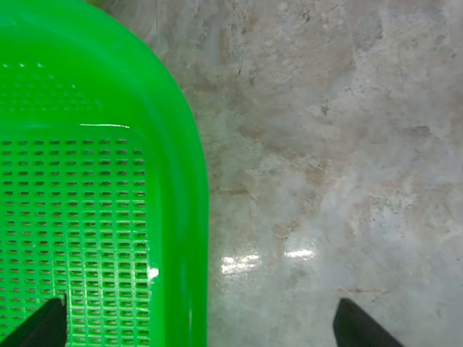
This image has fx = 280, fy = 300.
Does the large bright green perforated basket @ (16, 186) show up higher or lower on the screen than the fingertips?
Higher.
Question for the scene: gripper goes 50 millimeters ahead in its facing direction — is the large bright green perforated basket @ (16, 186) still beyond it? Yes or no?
Yes.
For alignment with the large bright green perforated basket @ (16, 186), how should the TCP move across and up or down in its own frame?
Left 13.8 centimeters, down 2.1 centimeters.
